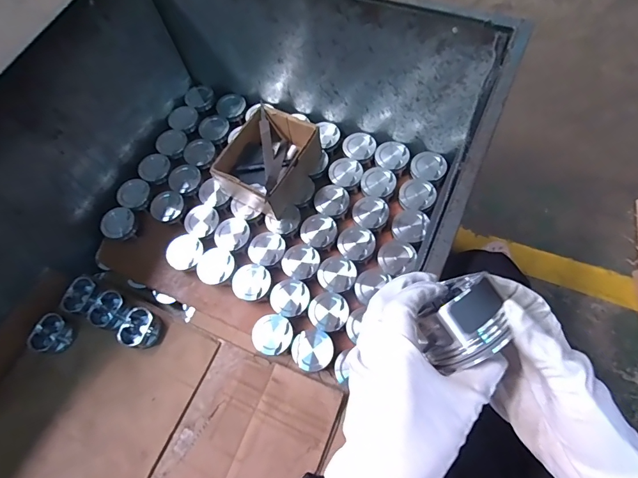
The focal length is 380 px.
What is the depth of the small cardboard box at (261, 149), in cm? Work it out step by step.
Edges: (290, 114), (245, 205)
Real span ≈ 21.9 cm
Apparent span = √((290 − 245)² + (205 − 114)²) = 102 px
Distance from the camera = focal length × real span ÷ apparent span = 380 × 21.9 ÷ 102 = 81.6 cm
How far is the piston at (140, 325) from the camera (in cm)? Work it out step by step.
Edges: (148, 309), (126, 346)
Real span ≈ 8.9 cm
Apparent span = √((148 − 126)² + (346 − 309)²) = 43 px
Distance from the camera = focal length × real span ÷ apparent span = 380 × 8.9 ÷ 43 = 78.7 cm
